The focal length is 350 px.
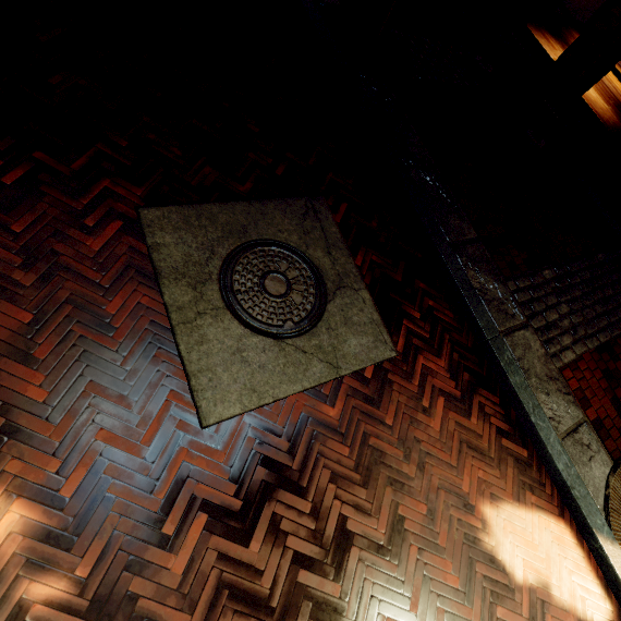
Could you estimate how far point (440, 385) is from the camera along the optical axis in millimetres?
3707

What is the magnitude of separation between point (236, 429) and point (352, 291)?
6.07 ft

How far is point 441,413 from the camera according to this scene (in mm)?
3562

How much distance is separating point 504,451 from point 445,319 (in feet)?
4.95

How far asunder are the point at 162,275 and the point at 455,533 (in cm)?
343

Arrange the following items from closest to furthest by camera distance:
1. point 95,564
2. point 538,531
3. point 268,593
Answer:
point 95,564 < point 268,593 < point 538,531

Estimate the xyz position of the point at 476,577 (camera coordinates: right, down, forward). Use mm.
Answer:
(1420, 2294, 3003)

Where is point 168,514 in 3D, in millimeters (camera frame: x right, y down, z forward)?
(-968, 1387, 2315)

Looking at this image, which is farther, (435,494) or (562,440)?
(562,440)

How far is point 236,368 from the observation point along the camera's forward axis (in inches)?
114

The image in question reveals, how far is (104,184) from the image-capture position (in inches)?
122

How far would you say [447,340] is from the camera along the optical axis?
4011 millimetres

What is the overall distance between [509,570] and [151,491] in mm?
3179

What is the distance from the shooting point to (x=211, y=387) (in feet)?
9.05

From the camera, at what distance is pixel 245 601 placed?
2.29 metres

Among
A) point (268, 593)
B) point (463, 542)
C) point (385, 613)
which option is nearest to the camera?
point (268, 593)

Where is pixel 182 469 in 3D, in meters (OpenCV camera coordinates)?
(-0.92, 1.14, 2.46)

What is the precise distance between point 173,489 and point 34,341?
4.73 ft

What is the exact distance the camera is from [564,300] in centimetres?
504

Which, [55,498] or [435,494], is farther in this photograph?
[435,494]

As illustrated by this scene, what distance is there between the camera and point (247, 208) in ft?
11.9

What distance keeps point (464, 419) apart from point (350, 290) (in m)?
1.79
